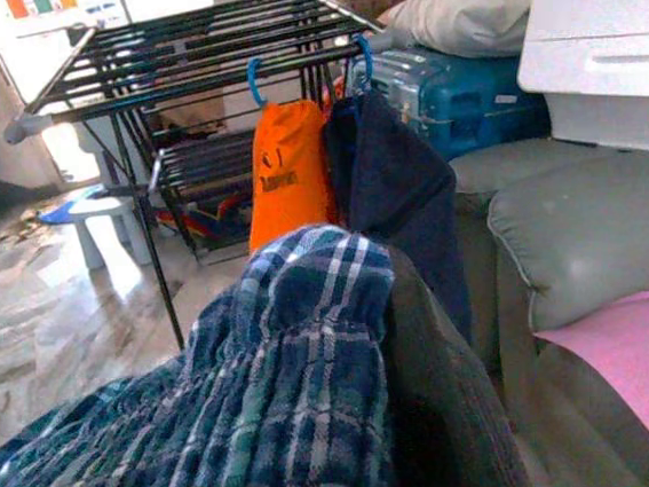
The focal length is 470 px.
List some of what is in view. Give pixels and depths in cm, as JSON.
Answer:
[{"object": "blue hook", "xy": [252, 80], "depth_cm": 57.4}, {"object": "blue suitcase", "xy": [464, 89], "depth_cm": 94.0}]

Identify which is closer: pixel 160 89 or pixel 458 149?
pixel 160 89

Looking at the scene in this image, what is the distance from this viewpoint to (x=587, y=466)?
0.621 m

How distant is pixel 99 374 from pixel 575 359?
4.227 feet

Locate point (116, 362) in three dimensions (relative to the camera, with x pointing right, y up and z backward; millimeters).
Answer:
(-641, -366, -1412)

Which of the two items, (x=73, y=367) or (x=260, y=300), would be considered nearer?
(x=260, y=300)

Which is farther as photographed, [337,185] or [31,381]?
[31,381]

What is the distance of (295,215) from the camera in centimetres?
66.4

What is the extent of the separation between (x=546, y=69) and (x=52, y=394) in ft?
4.893

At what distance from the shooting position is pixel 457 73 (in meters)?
0.962

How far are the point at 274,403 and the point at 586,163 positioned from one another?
0.859m

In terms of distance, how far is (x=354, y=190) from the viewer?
64.1 centimetres

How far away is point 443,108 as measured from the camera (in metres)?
0.950

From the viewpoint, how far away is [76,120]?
602 millimetres

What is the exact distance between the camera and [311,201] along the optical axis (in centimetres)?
67.3

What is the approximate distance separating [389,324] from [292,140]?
1.974 ft

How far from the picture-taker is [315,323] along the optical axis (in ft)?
0.231

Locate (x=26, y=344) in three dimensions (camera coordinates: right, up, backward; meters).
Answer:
(-1.031, -0.349, -1.581)
